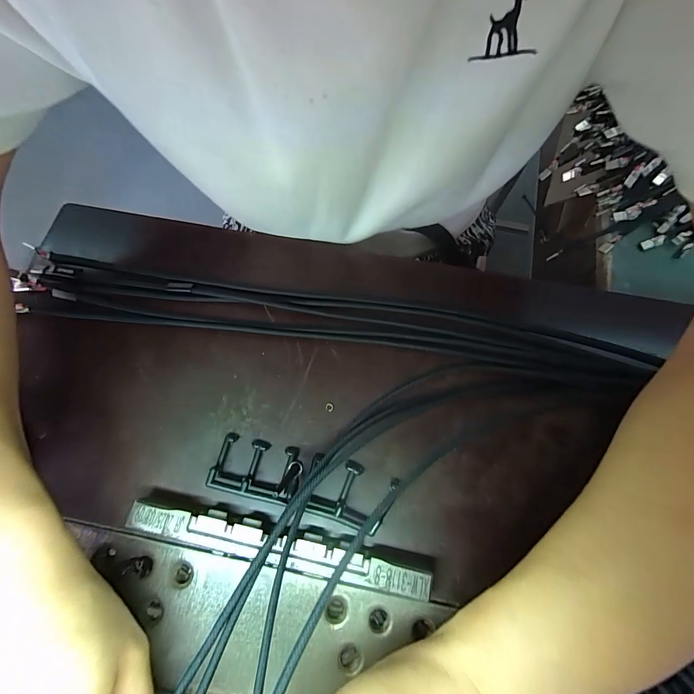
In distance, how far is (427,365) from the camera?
0.255 m

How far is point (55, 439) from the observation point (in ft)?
0.782

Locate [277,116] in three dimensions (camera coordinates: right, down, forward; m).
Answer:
(-0.033, -0.110, 0.169)

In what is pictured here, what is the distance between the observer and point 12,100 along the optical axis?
7.06 inches

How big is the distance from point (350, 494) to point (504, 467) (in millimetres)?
102

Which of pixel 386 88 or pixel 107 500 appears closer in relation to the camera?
pixel 386 88

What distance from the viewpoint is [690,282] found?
0.305 metres

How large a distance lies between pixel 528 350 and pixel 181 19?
27.0 centimetres

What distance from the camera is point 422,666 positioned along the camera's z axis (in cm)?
15.5

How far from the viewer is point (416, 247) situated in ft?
1.283

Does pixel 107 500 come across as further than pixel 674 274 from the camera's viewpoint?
No

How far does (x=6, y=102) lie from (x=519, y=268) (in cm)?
79.2

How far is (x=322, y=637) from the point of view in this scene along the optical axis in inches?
8.00

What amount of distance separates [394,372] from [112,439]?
0.198 m

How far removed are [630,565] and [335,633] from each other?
158mm

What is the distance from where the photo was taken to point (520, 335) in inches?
10.67

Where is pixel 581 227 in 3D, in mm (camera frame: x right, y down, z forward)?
(427, -217, 640)

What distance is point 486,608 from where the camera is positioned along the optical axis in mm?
157

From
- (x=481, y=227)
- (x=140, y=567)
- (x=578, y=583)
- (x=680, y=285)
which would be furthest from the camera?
(x=481, y=227)

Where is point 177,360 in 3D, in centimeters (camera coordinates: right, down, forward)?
(-12.3, 1.0, 25.4)

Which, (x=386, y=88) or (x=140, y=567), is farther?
(x=140, y=567)

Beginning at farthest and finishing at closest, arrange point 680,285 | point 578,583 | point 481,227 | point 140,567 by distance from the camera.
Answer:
point 481,227
point 680,285
point 140,567
point 578,583

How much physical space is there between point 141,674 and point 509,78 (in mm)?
324
